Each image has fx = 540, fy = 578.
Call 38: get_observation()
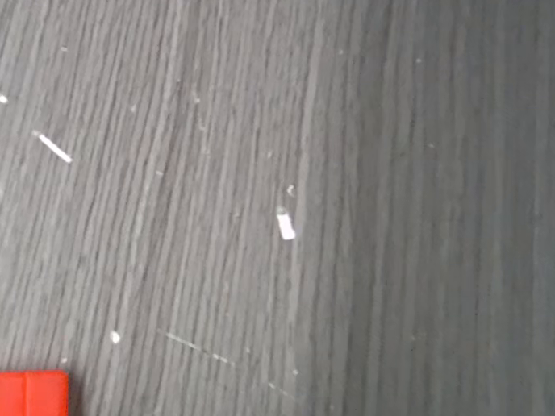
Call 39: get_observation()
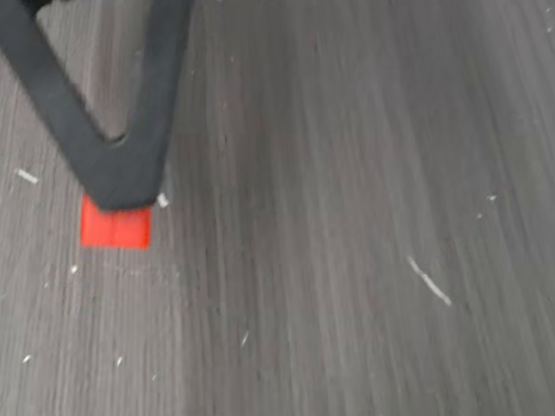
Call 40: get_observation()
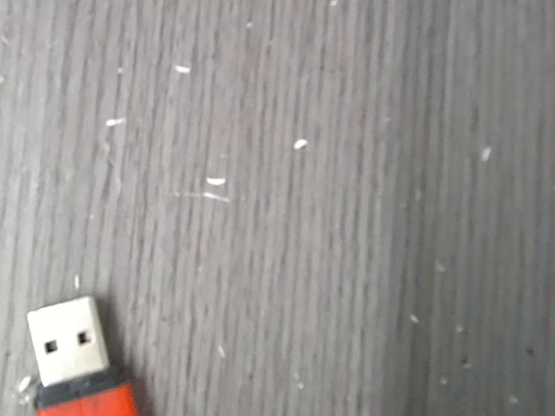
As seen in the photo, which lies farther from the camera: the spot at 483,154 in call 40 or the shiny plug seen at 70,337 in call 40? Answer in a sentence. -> The farther one is the spot at 483,154 in call 40.
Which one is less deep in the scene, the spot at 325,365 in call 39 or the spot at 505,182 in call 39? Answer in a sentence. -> The spot at 325,365 in call 39 is nearer the lens.
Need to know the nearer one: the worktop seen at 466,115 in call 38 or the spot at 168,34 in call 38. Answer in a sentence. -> The spot at 168,34 in call 38 is nearer.
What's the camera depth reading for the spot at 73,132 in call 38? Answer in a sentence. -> I'd estimate 11.8cm.
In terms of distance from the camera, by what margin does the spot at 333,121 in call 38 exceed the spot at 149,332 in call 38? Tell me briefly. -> 2.5cm more distance.
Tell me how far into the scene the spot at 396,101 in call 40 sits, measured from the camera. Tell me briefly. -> Approximately 11.2cm.
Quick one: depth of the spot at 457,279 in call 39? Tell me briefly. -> 26.4cm.
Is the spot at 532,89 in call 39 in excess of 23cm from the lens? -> yes
